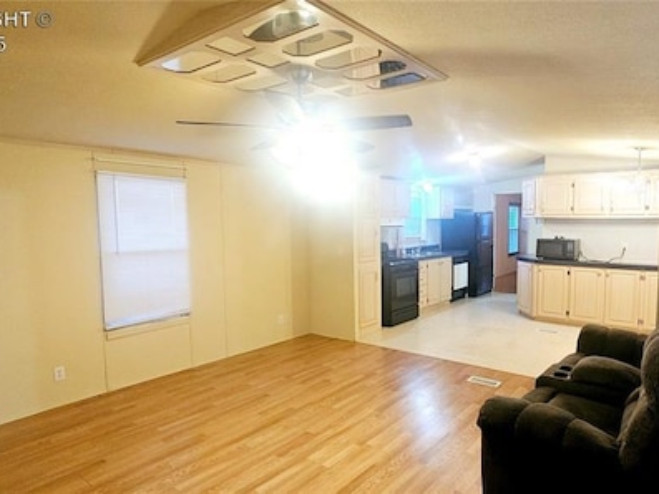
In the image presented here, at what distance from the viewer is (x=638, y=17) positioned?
139 cm

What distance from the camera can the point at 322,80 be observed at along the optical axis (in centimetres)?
226

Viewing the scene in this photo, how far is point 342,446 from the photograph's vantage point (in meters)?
2.94

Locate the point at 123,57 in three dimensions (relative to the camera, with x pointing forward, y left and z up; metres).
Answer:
(2.09, 0.91, 0.85)

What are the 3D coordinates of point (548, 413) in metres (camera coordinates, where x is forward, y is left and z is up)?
(1.81, -0.94, -0.71)

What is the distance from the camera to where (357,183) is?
18.3ft

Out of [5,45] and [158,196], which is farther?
[158,196]

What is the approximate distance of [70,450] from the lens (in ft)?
10.3

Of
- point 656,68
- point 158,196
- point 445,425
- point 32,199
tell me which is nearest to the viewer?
point 656,68

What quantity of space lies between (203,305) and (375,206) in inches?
97.4

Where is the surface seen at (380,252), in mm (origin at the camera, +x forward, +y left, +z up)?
(6023, -727, -78)

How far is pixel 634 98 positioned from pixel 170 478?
11.4 feet

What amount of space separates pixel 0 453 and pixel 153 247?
1921mm

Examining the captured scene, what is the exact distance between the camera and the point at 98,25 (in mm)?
1777

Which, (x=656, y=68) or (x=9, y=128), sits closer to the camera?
(x=656, y=68)

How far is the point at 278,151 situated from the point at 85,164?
86.8 inches

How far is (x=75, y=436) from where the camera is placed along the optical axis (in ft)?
10.9

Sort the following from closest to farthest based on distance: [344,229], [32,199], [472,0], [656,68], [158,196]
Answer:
[472,0] < [656,68] < [32,199] < [158,196] < [344,229]

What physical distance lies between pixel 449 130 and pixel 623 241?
3848 mm

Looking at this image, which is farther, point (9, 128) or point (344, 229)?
point (344, 229)

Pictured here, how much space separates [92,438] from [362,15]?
328 cm

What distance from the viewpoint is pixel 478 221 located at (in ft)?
26.3

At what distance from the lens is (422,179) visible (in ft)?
25.2
